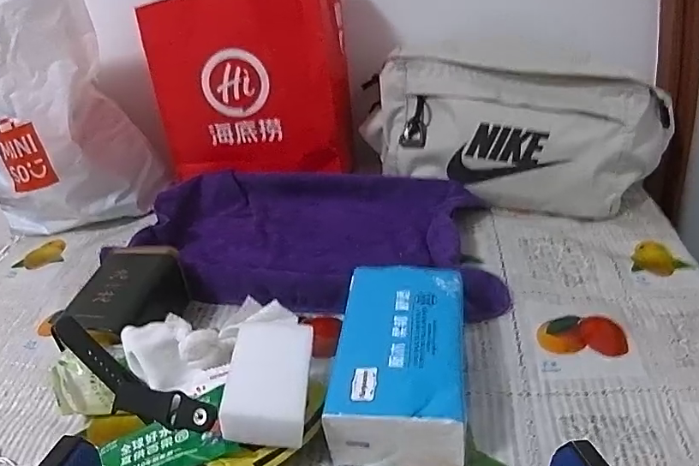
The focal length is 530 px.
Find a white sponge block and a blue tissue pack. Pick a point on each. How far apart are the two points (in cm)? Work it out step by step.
White sponge block: at (269, 371), depth ≈ 33.1 cm
Blue tissue pack: at (397, 397), depth ≈ 31.6 cm
Gap in the image plane ≈ 8.1 cm
Depth gap = 33.1 − 31.6 = 1.5 cm
Distance = √(gap in the image plane² + depth gap²) = √(8.1² + 1.5²) = 8.2 cm
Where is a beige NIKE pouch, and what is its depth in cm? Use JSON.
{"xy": [526, 134], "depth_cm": 54.2}
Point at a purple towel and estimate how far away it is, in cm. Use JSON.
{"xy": [264, 235], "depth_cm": 59.3}
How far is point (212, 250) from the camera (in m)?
0.578
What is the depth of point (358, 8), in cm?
64.1
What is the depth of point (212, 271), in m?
0.491
